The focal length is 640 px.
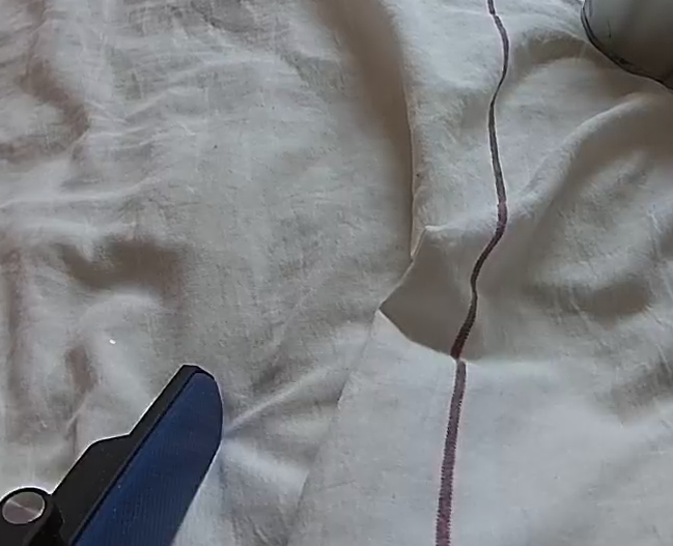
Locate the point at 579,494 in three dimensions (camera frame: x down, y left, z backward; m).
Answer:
(0.036, -0.036, -0.091)

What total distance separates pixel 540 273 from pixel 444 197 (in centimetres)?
2.6

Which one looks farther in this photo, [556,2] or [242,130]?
[556,2]

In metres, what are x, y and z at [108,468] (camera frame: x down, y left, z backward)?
(0.029, 0.035, -0.088)

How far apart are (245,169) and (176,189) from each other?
0.02 metres

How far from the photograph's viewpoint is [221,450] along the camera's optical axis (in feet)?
0.36

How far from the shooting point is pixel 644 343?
115 mm

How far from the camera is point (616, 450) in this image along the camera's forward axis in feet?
0.32

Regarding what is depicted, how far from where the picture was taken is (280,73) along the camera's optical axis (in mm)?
180

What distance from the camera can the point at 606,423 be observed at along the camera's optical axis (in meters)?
0.10

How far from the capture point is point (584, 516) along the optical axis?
87 mm

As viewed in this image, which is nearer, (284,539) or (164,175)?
(284,539)

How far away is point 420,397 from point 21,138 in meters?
0.16

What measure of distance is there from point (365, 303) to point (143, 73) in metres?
0.12

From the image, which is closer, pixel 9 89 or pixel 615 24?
pixel 615 24

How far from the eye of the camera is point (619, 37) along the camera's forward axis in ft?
0.56

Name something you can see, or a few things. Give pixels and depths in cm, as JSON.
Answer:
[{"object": "striped white sheet", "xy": [276, 143], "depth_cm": 16.1}]

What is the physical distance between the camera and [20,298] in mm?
145
